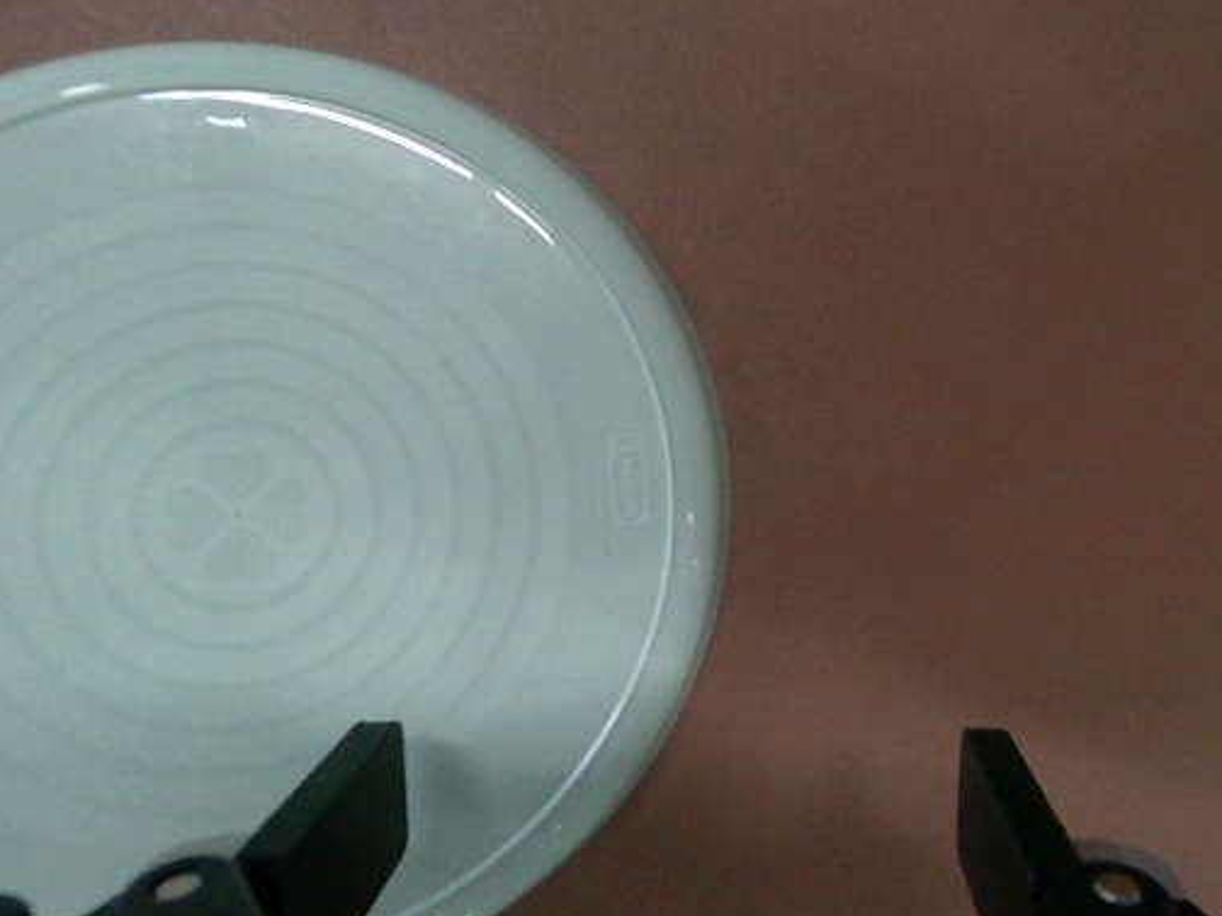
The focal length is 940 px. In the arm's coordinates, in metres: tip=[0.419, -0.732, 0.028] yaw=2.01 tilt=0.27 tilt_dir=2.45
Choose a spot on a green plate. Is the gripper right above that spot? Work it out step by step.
Green plate: at (278, 504)
Going straight down, the gripper lands at: (663, 709)
Error right in the picture ≈ -0.071 m
Error up in the picture ≈ 0.043 m
Picture right, in the arm's axes = (cos(yaw), sin(yaw)) = (cos(2.01), sin(2.01)) = (-0.425, 0.905)
Picture up, in the arm's axes = (-sin(yaw), cos(yaw)) = (-0.905, -0.425)
Move = error right * picture right + error up * picture up = -0.071 * (-0.425, 0.905) + 0.043 * (-0.905, -0.425) = (-0.009, -0.083) m
New position = tip + move = (0.419, -0.732) + (-0.009, -0.083) = (0.410, -0.815) m
Length of the move = sqrt((-0.009)^2 + (-0.083)^2) = 0.083 m
Lined up (within 0.02 m)? 0.083 >= 0.02, so no
